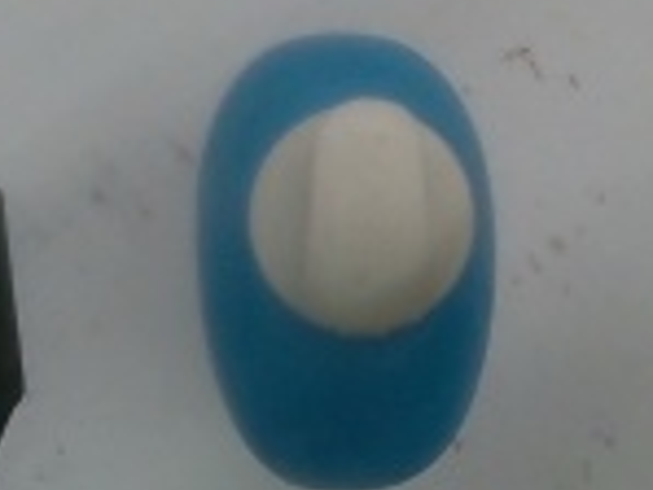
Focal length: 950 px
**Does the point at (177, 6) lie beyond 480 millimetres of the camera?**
No.

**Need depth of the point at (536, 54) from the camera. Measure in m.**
About 0.33 metres.

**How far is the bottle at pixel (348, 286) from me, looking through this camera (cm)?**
About 13 centimetres.

